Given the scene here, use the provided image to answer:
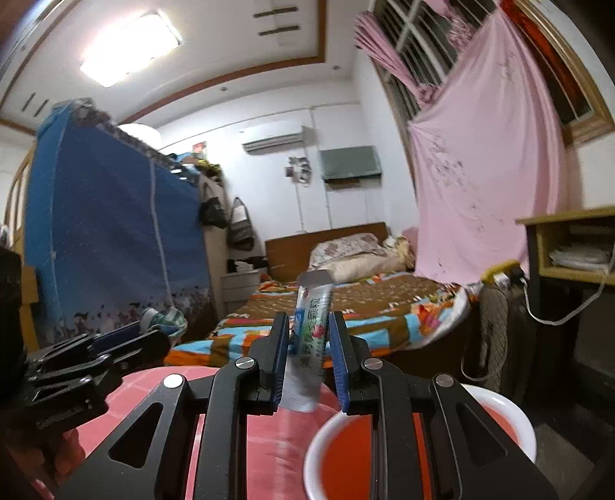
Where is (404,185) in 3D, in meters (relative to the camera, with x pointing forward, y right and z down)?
(2.030, 0.935, -0.672)

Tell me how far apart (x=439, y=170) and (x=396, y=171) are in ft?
2.714

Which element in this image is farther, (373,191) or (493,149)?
(373,191)

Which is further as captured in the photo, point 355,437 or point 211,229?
point 211,229

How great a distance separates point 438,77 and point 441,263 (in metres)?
1.274

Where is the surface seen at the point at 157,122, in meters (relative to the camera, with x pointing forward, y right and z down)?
(2.794, -2.367, -2.145)

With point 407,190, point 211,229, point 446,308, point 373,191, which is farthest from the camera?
point 373,191

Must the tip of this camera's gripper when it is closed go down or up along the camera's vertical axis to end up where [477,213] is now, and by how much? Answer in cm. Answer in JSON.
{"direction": "up", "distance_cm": 27.4}

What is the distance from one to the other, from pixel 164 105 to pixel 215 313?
9.934ft

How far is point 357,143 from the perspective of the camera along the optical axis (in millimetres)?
2721

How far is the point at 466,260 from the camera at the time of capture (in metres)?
1.166

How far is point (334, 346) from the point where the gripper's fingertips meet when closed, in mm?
32

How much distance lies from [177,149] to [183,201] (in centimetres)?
185.0

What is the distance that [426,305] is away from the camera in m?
0.885

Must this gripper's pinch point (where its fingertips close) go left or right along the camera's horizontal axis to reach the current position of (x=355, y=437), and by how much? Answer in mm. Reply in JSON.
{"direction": "right", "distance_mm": 69}

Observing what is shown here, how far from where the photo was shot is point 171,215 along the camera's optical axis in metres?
1.491

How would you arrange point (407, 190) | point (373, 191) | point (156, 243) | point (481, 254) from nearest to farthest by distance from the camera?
1. point (481, 254)
2. point (156, 243)
3. point (407, 190)
4. point (373, 191)

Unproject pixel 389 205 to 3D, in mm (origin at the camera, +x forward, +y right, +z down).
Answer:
(2553, 971, -582)

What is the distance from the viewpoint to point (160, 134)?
2.896m

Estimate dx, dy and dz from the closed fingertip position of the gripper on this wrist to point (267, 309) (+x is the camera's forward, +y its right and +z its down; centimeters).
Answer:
(134.6, -24.2, 30.1)

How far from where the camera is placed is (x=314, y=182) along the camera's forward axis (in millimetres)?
2756

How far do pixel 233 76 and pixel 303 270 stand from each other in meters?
2.727

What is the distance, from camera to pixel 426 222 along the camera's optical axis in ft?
5.319

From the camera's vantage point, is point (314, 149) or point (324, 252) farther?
point (314, 149)

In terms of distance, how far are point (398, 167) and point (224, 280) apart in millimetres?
2081

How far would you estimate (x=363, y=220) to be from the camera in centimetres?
272.2

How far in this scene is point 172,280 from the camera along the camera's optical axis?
4.521ft
